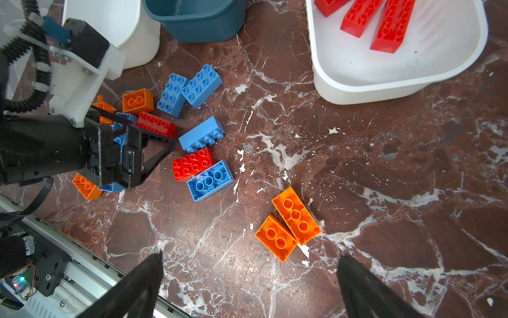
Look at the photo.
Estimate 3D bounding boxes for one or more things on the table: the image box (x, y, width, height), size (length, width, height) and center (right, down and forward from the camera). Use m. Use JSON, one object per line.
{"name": "orange toy brick", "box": [255, 215, 43, 48], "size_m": [0.048, 0.034, 0.023], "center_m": [0.032, 0.098, 0.244]}
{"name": "blue toy brick", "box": [187, 161, 47, 41], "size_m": [0.068, 0.035, 0.024], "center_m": [-0.064, 0.032, 0.271]}
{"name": "blue toy brick", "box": [182, 64, 41, 45], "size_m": [0.062, 0.036, 0.024], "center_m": [-0.086, -0.112, 0.297]}
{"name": "blue toy brick", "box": [157, 73, 32, 45], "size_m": [0.063, 0.034, 0.023], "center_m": [-0.136, -0.102, 0.305]}

